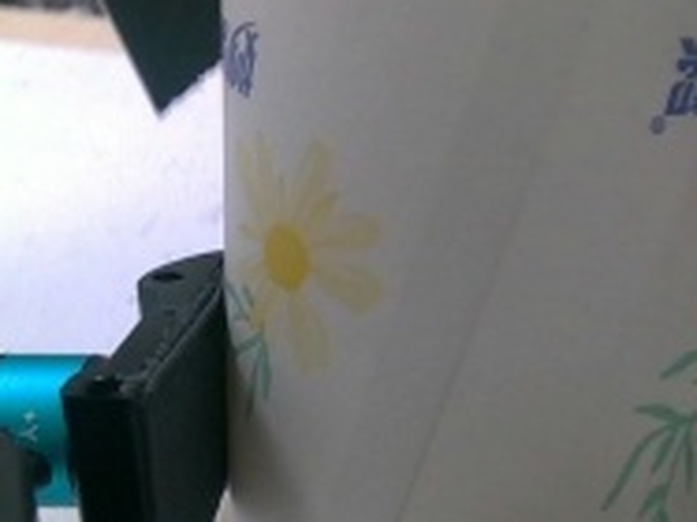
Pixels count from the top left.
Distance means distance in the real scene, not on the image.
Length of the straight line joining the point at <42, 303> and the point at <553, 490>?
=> 25 cm or so.
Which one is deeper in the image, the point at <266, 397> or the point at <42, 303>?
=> The point at <42, 303> is more distant.
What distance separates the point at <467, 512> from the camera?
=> It's 7 cm away.
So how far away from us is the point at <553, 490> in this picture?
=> About 7 cm from the camera.
